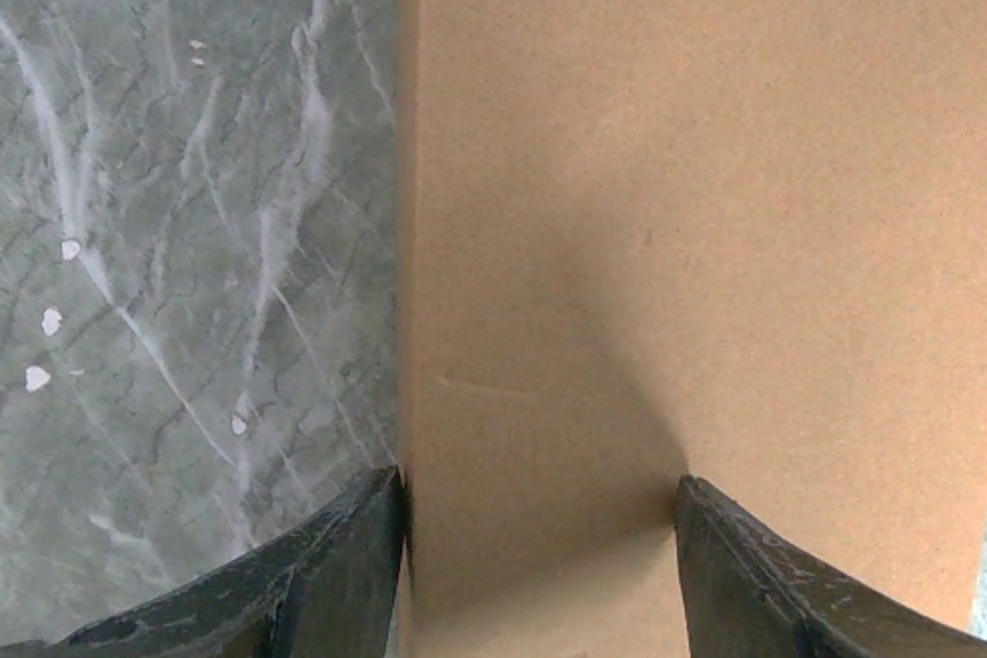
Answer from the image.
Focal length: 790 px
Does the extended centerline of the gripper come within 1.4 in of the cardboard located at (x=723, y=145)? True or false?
False.
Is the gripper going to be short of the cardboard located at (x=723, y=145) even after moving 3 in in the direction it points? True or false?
False.
